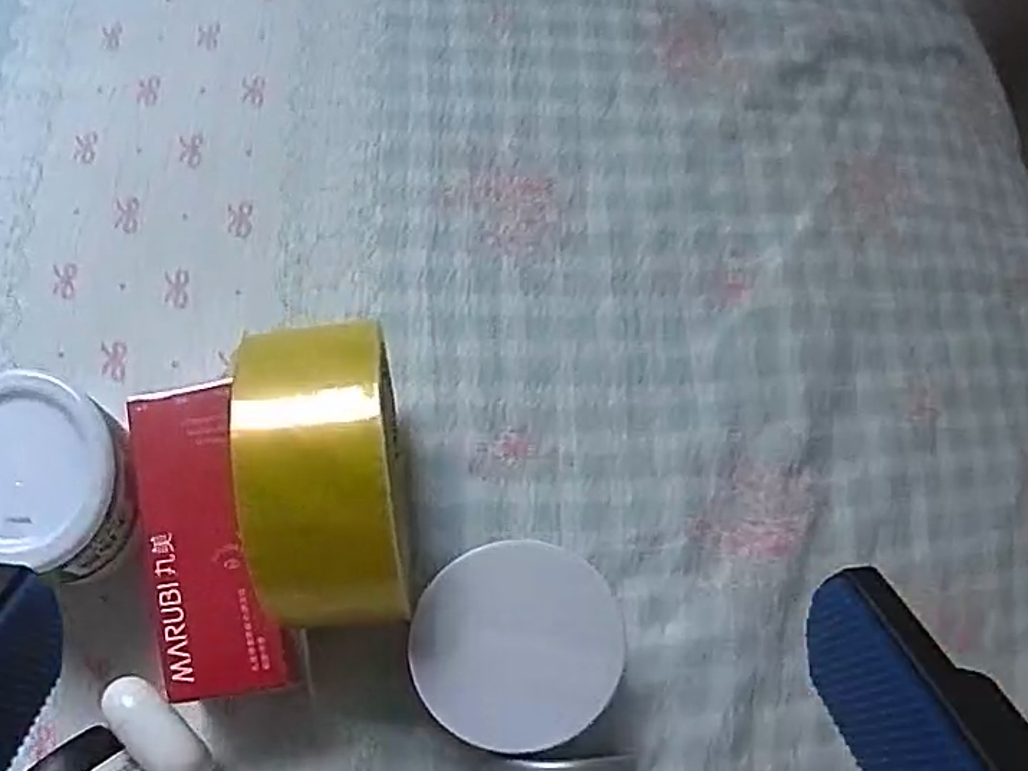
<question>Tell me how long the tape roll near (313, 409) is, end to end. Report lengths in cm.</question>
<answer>about 8 centimetres</answer>
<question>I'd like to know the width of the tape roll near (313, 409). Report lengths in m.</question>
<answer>about 0.04 metres</answer>
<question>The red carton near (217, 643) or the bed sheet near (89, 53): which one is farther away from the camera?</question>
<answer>the bed sheet</answer>
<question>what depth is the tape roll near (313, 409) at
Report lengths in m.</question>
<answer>about 0.22 metres</answer>
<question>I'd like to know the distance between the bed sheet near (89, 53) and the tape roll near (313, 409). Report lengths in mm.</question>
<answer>about 231 millimetres</answer>
